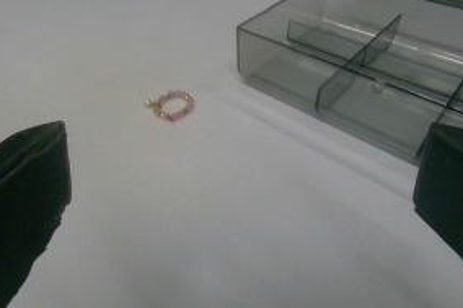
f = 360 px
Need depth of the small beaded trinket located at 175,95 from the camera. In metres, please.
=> 0.248 m or so.
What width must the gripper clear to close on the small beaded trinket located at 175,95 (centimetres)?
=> Looks like 2.8 cm.
